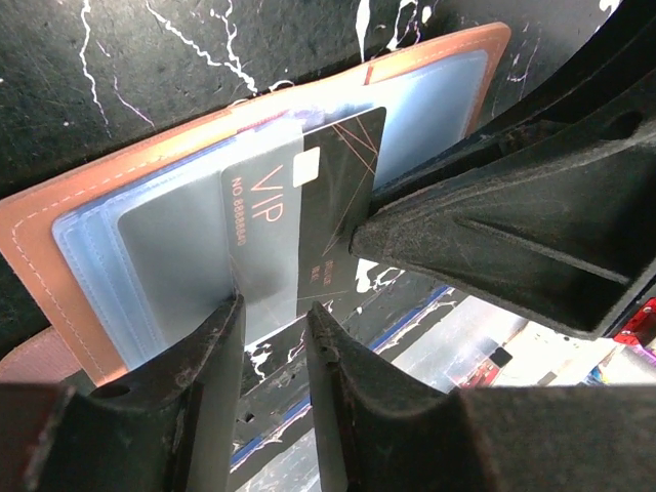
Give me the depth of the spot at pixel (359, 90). 12 cm
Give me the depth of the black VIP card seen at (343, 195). 14 cm
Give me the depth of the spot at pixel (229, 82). 10 cm
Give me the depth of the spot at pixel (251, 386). 21 cm
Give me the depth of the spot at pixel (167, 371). 8 cm
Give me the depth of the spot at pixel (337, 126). 12 cm
